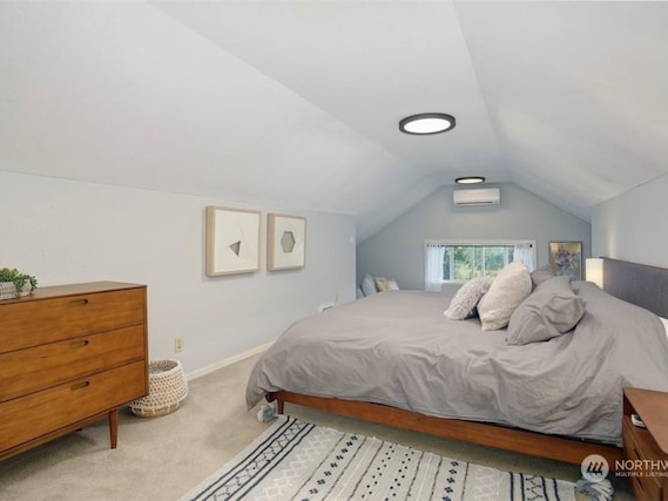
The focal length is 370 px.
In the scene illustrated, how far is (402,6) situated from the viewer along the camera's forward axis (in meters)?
1.60

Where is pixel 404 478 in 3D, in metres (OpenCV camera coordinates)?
(0.36, 1.17, 1.90)

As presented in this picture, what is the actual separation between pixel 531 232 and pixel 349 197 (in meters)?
3.14

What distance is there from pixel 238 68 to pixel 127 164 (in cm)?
107

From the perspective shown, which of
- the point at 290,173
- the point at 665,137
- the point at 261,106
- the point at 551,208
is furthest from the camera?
the point at 551,208

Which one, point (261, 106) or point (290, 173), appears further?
point (290, 173)

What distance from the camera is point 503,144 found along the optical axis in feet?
12.4

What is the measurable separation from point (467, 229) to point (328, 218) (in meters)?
2.60

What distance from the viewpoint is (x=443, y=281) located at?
261 inches

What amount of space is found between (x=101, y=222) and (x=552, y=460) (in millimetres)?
3235

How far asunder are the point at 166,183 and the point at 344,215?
10.4 ft

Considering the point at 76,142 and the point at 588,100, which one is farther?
the point at 76,142

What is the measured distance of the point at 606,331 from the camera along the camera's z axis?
1.81 meters

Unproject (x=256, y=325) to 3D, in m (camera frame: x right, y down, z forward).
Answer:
(-0.86, 0.84, 4.16)

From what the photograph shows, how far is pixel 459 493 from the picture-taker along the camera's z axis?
1.77 m

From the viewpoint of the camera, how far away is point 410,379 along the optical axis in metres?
2.04

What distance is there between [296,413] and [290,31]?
237 cm

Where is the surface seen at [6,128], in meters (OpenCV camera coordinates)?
(-1.70, -0.64, 1.97)

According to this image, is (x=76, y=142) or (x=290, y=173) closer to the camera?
(x=76, y=142)

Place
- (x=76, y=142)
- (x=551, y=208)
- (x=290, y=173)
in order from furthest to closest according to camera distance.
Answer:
(x=551, y=208)
(x=290, y=173)
(x=76, y=142)

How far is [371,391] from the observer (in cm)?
213

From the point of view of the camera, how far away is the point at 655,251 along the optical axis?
235 centimetres

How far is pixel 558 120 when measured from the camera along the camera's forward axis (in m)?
2.27
